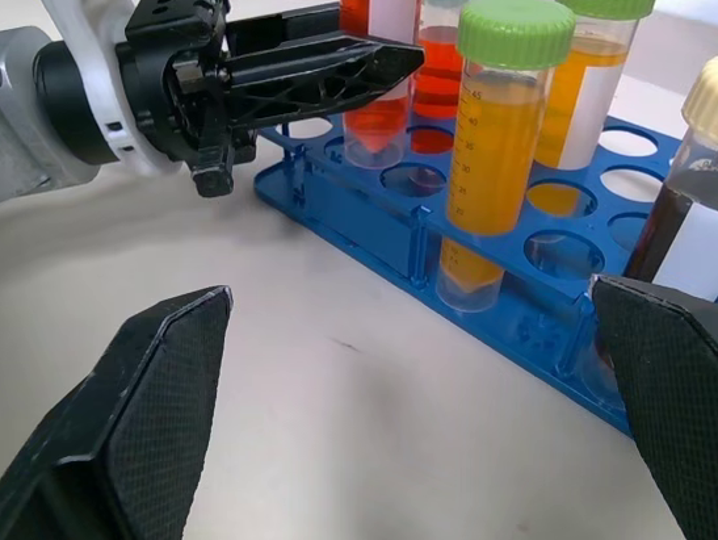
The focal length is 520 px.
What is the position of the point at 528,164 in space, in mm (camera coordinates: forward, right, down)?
(189, 62, -38)

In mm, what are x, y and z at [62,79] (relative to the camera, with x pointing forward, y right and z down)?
(190, -110, -71)

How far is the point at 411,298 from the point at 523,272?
6.3cm

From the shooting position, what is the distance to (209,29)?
0.18 meters

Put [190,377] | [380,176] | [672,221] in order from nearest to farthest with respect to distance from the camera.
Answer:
1. [190,377]
2. [672,221]
3. [380,176]

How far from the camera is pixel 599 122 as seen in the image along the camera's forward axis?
230 millimetres

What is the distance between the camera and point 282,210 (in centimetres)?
27.6

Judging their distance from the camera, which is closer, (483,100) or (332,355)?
(483,100)

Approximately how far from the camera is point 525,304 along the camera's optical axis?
0.22 metres

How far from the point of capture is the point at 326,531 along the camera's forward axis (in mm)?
157

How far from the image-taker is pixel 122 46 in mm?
184

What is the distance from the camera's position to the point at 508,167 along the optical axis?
0.605ft

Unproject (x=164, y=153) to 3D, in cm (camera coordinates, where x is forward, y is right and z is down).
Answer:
(20.9, -7.9, -4.7)

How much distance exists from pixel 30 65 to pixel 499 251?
0.19 meters

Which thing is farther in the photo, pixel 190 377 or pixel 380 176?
pixel 380 176

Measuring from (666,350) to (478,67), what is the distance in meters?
0.12

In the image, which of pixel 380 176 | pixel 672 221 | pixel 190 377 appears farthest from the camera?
pixel 380 176

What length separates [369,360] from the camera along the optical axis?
20.8 centimetres

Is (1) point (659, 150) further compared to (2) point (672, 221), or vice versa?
(1) point (659, 150)

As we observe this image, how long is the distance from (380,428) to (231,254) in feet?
0.38

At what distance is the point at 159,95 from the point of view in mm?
185

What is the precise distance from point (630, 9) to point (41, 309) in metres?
0.27
